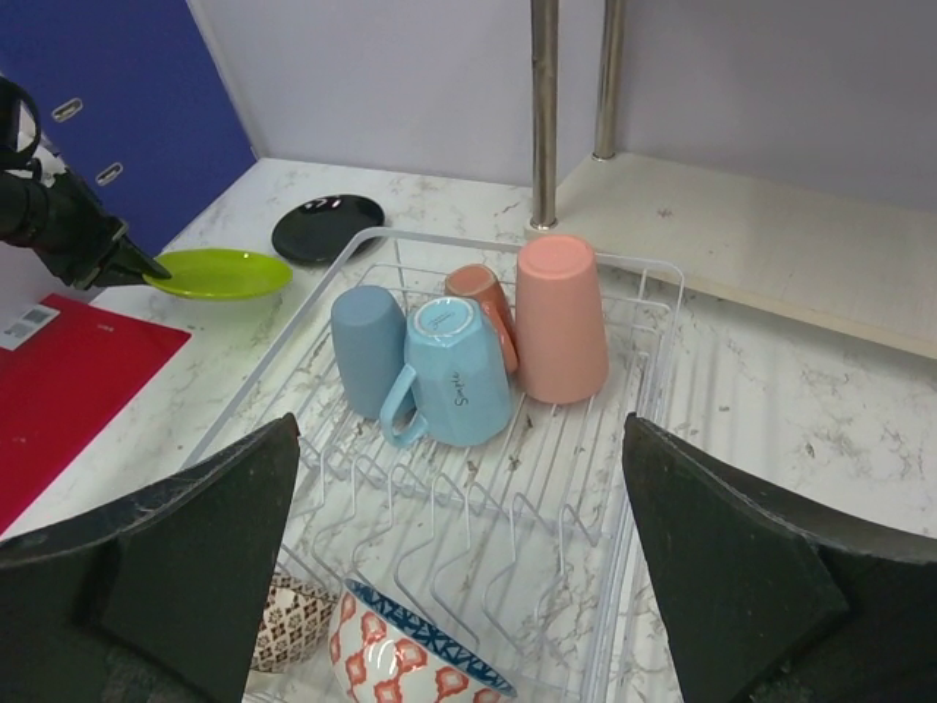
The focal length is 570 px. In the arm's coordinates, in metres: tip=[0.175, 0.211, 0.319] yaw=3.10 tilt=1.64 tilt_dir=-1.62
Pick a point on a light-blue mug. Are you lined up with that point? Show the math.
Light-blue mug: at (457, 384)
Spot straight below the gripper: below the image
Gap right in the image ≈ -0.030 m
Gap up in the image ≈ 0.197 m
Image right, in the arm's axes = (cos(yaw), sin(yaw)) = (cos(3.10), sin(3.10)) = (-0.999, 0.042)
Image up, in the arm's axes = (-sin(yaw), cos(yaw)) = (-0.042, -0.999)
Move = gap right × image right + gap up × image up = -0.030 × (-0.999, 0.042) + 0.197 × (-0.042, -0.999) = (0.022, -0.198) m
Target = tip + move = (0.175, 0.211) + (0.022, -0.198) = (0.197, 0.013) m
Distance to move = √(0.022² + (-0.198)²) = 0.199 m
Lined up (within 0.02 m)? 0.199 ≥ 0.02, so no
